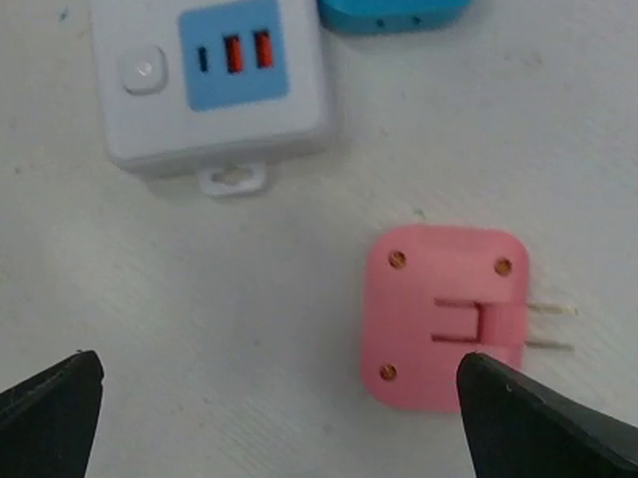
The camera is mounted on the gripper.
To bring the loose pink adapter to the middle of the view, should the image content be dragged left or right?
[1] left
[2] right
1
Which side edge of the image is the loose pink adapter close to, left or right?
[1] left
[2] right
2
